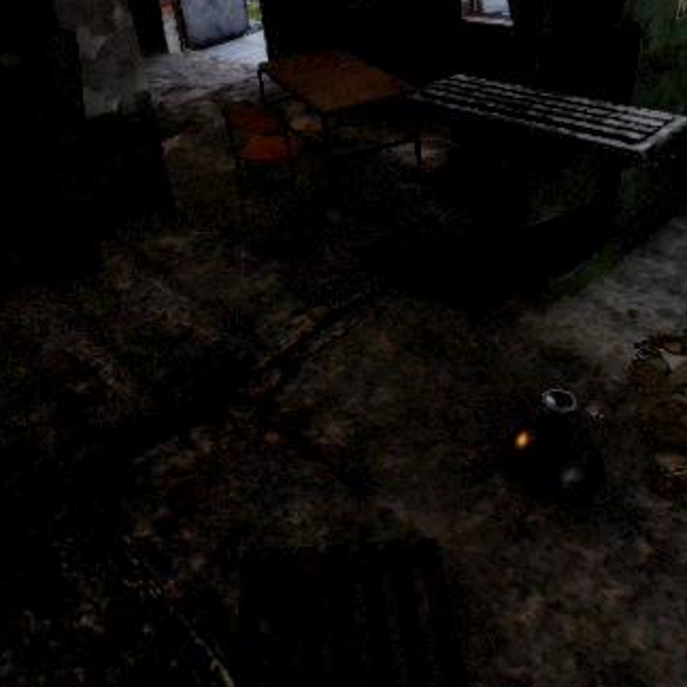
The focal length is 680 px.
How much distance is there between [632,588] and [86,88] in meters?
4.20

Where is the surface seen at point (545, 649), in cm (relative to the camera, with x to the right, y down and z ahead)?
(69, 105, 274)

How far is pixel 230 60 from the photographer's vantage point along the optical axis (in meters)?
8.86

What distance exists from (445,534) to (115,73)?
3669 mm

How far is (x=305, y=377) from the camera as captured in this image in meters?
3.89

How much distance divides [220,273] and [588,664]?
3.13m

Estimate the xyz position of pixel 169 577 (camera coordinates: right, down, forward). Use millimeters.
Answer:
(-764, 960, 2994)

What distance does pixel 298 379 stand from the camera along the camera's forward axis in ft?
12.7

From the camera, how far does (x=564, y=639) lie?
277cm

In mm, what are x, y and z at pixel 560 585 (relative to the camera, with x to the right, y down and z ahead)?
(800, 893, 2920)

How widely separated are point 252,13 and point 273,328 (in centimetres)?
883

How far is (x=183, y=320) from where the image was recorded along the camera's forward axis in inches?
172

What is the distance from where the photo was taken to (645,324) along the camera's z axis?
13.3ft

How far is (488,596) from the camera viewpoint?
2.89m

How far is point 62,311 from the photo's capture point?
14.8 ft

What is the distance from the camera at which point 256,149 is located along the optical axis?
5.00 m
